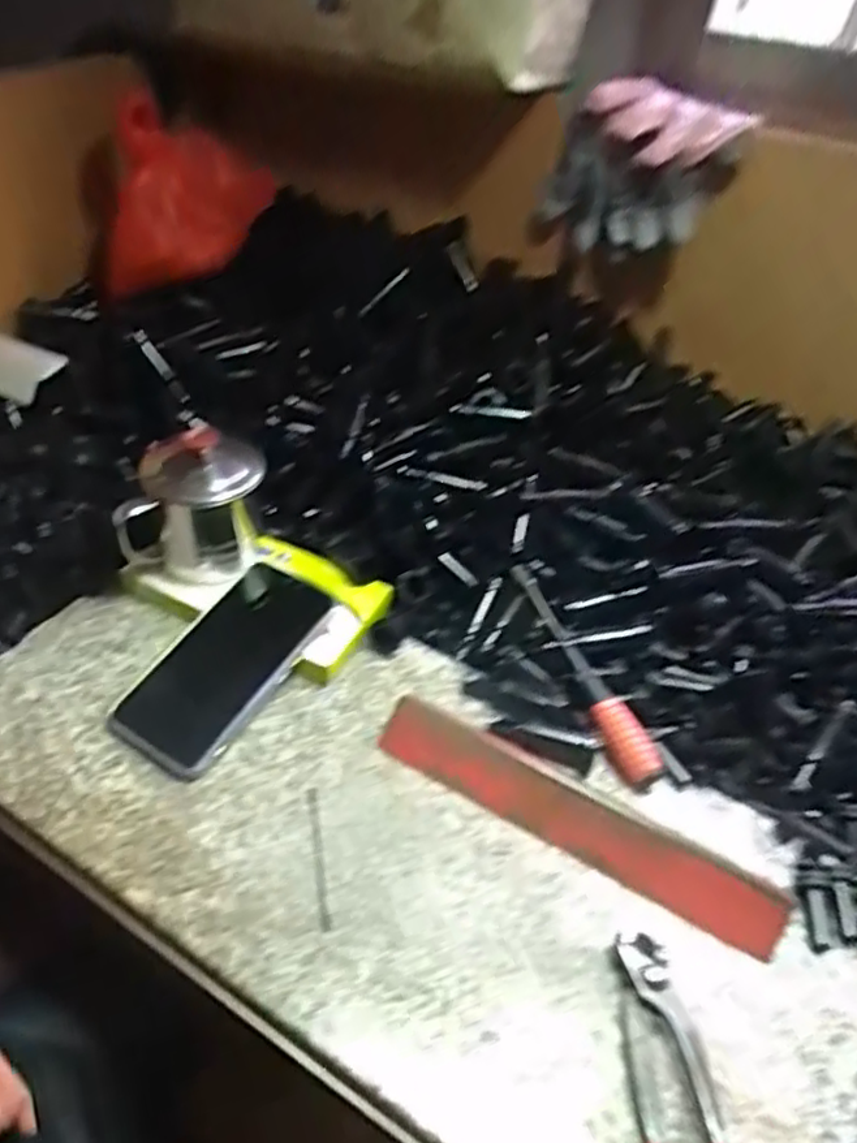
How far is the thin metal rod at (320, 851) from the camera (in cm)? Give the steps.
Opposite edges: (311, 788), (326, 932)
Physical size ≈ 8.0 cm
Size in the image = sqrt((326 - 311)^2 + (932 - 788)^2) = 145 px
Focal length ≈ 800 px
Depth = focal length * physical size / size in the image = 800 * 8.0 / 145 = 44.1 cm
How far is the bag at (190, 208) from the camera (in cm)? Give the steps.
Opposite edges: (142, 90), (142, 291)
Physical size ≈ 17.1 cm
Size in the image = 291 - 90 = 201 px
Depth = focal length * physical size / size in the image = 800 * 17.1 / 201 = 68.1 cm
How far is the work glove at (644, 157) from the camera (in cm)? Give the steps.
Opposite edges: (655, 77), (581, 259)
Physical size ≈ 15.2 cm
Size in the image = sqrt((655 - 581)^2 + (259 - 77)^2) = 196 px
Depth = focal length * physical size / size in the image = 800 * 15.2 / 196 = 62.0 cm
